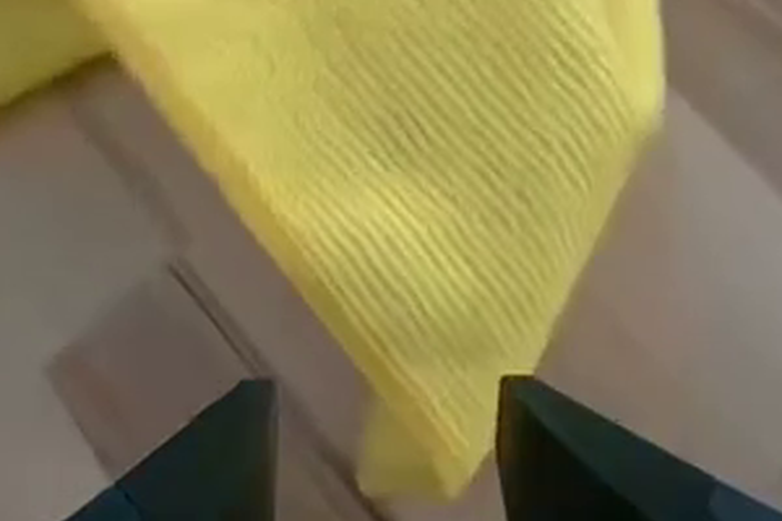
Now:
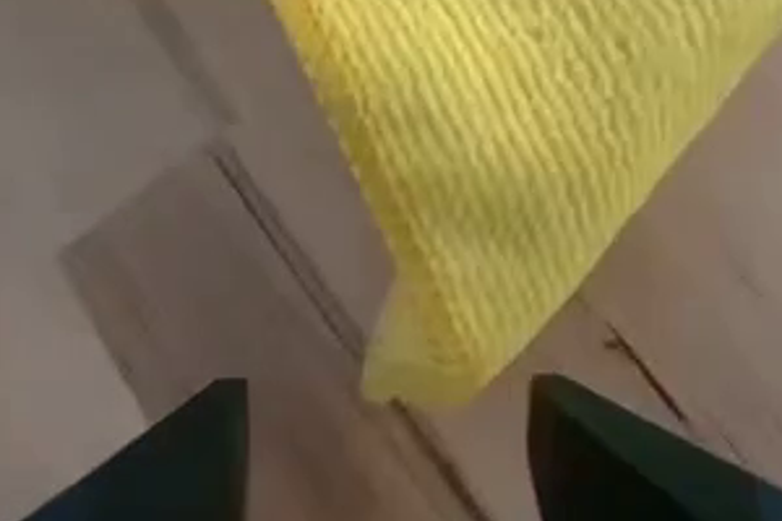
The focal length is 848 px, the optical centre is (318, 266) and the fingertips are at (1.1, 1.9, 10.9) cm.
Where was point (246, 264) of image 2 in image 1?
[204, 358]
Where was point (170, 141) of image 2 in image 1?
[135, 262]
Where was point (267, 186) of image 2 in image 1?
[218, 291]
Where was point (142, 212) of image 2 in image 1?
[113, 322]
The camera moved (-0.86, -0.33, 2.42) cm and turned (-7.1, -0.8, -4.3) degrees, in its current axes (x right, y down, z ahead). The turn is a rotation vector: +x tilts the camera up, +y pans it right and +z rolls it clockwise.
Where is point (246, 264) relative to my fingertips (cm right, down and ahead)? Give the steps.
Match in image 1: (204, 358)
Lens distortion: small
Without the rotation = (204, 358) rotated by (7.1, 0.8, 4.3) degrees = (214, 244)
Parallax in x = 214 - 246 = -32 px
Pixels from centre = 214 - 318 = -104 px
Depth = (focal length · move right - pixels from centre · move ahead) / parallax = (848 · (-0.86) - (-104) · 2.42) / (-32) = (-729.28 - (-251.68)) / (-32) = -477.6 / (-32) = 14.9 cm
Right of the camera = (x - centre x) · depth / focal length = (246 - 318) · 14.9 / 848 = -1.3 cm
Down from the camera = (y - centre y) · depth / focal length = (264 - 266) · 14.9 / 848 = 0.0 cm
Offset = (right, down, depth) - fingertips = (-1.3, 0.0, 14.9) - (1.1, 1.9, 10.9) = (-2.4, -1.9, 4.0) cm
Between the fingers? no
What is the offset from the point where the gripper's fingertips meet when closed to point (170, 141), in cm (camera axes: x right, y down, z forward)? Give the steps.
Match in image 1: (135, 262)
Lens distortion: small
Without the rotation = (135, 262) rotated by (7.1, 0.8, 4.3) degrees = (150, 143)
Parallax in x = 150 - 170 = -20 px
Pixels from centre = 150 - 318 = -168 px
Depth = (focal length · move right - pixels from centre · move ahead) / parallax = (848 · (-0.86) - (-168) · 2.42) / (-20) = (-729.28 - (-406.56)) / (-20) = -322.72 / (-20) = 16.1 cm
Right of the camera = (x - centre x) · depth / focal length = (170 - 318) · 16.1 / 848 = -2.8 cm
Down from the camera = (y - centre y) · depth / focal length = (141 - 266) · 16.1 / 848 = -2.4 cm
Offset = (right, down, depth) - fingertips = (-2.8, -2.4, 16.1) - (1.1, 1.9, 10.9) = (-3.9, -4.3, 5.2) cm
Between the fingers? no
